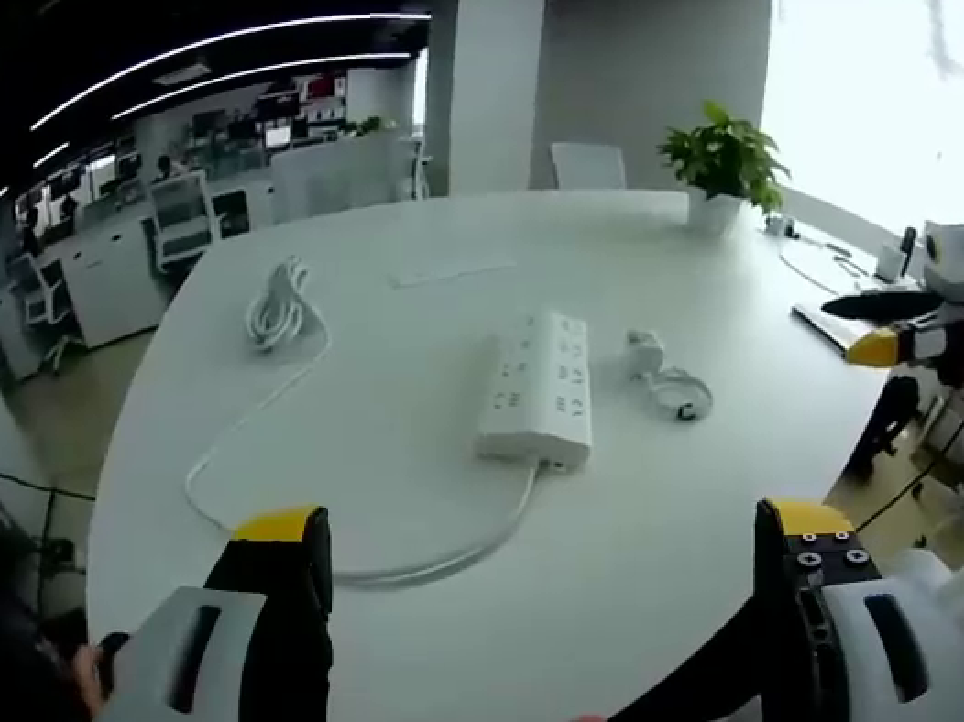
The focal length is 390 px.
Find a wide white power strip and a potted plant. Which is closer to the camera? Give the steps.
Wide white power strip: pixel (536, 420), depth ≈ 30.1 cm
Potted plant: pixel (726, 165), depth ≈ 81.9 cm
Comparison: 30.1 < 81.9
Closer to the camera: wide white power strip
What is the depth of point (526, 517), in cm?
25.8
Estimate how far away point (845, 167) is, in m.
1.496
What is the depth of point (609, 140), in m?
3.029
